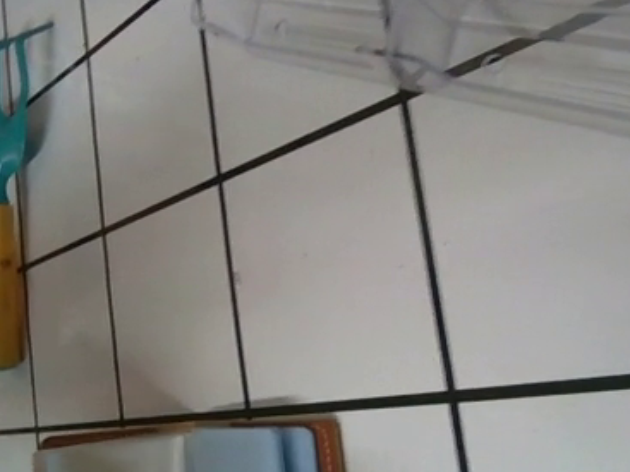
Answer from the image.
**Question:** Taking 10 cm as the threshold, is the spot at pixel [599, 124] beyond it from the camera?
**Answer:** yes

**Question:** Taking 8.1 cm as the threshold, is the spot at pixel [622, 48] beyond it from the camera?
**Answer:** yes

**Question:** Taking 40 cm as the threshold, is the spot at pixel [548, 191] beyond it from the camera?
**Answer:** no

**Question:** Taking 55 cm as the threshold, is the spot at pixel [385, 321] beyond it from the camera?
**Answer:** no

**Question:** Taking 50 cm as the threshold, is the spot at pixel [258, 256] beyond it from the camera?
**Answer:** no

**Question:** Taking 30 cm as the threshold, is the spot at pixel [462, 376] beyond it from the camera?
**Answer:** no

